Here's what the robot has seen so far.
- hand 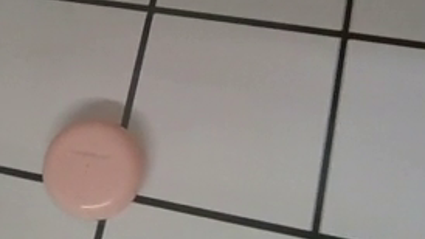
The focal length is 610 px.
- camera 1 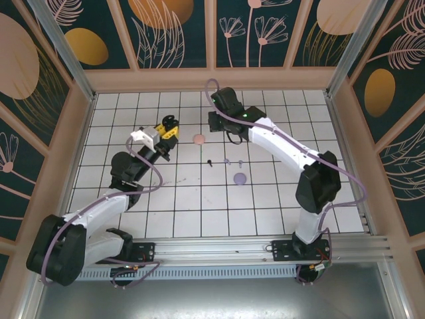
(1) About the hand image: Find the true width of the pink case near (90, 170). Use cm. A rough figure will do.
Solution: 5
